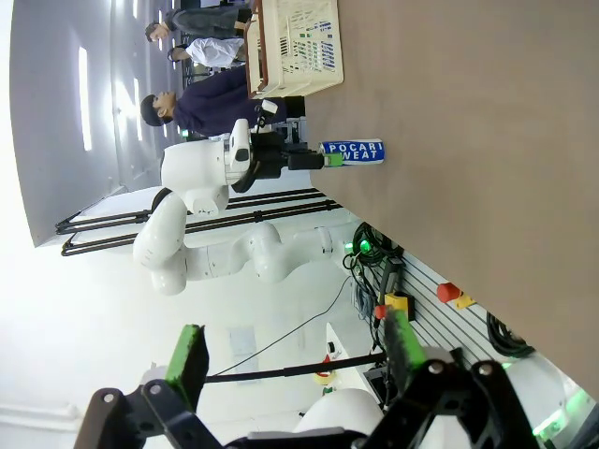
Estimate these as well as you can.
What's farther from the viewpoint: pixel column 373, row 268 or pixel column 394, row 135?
pixel column 373, row 268
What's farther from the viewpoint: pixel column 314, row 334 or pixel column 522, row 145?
pixel column 314, row 334
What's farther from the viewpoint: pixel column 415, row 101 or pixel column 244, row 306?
pixel column 244, row 306
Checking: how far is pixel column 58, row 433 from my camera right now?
209.8 cm
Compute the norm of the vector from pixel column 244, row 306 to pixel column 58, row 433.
227.0 cm
